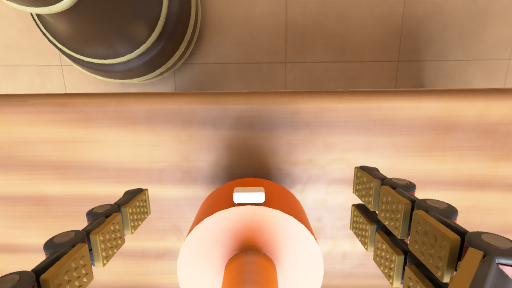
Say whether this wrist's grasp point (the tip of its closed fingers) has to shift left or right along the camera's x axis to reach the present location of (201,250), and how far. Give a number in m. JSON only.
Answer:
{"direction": "left", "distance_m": 0.033}

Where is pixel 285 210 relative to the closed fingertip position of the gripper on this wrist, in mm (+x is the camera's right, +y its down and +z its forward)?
(23, 8, 1)

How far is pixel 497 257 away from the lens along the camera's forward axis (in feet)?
0.24

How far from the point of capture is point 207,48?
99.2 centimetres

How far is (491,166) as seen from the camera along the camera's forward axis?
0.27m

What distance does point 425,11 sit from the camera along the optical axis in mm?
966

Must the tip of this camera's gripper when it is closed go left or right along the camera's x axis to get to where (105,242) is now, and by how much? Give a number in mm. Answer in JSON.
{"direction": "left", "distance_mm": 67}

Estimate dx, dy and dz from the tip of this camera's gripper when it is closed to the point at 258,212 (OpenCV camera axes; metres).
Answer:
(0.005, 0.008, -0.004)

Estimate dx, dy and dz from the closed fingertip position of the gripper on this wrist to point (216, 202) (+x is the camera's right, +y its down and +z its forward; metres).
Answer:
(-0.025, 0.005, 0.013)

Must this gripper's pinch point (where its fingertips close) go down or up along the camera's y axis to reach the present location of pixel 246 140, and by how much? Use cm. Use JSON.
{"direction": "up", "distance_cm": 4.0}

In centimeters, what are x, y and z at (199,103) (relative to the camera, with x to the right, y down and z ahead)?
(-5.6, -4.0, 25.0)

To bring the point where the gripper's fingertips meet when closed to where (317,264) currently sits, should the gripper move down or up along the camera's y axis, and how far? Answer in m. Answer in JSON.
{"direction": "down", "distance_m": 0.045}

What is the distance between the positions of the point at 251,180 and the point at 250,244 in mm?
52

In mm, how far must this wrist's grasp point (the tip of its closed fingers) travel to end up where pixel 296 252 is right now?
47

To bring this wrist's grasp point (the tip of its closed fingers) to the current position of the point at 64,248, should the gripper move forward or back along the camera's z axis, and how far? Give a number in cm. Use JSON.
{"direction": "back", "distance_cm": 6.4}

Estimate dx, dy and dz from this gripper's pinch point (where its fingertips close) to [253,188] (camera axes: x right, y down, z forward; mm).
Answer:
(2, -7, -2)

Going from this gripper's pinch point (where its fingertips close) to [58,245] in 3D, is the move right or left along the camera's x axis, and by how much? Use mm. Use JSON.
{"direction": "left", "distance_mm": 77}

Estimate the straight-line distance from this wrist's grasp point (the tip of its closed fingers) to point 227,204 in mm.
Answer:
16

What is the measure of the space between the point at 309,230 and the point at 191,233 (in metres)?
0.08

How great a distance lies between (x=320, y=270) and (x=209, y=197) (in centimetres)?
9.7
